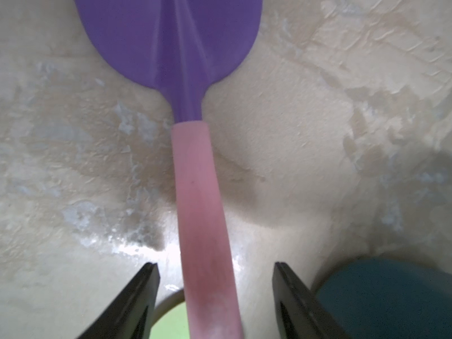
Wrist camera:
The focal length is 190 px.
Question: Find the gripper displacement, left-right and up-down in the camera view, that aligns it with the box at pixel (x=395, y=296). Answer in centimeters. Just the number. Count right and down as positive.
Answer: [8.8, 0.8]

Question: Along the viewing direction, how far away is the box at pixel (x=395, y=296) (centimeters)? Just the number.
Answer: 9.3

